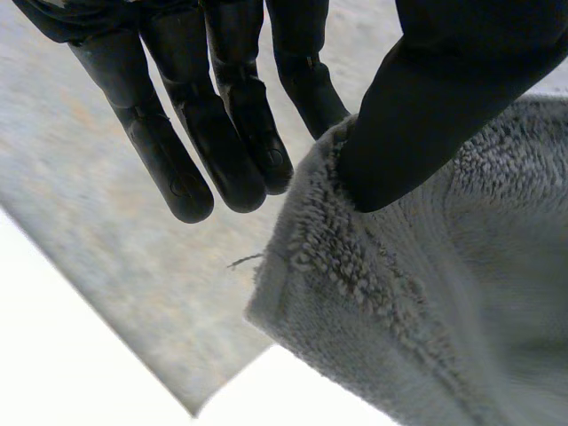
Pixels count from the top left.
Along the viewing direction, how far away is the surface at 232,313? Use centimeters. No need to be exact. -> 71 centimeters
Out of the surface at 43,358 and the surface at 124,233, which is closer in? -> The surface at 43,358
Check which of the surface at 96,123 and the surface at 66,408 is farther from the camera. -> The surface at 96,123
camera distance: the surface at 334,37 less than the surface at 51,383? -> No
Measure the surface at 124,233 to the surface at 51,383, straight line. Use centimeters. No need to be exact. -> 28 centimeters
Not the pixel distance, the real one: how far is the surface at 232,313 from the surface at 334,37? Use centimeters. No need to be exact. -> 60 centimeters
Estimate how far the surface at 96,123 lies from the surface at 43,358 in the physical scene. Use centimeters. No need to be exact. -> 41 centimeters
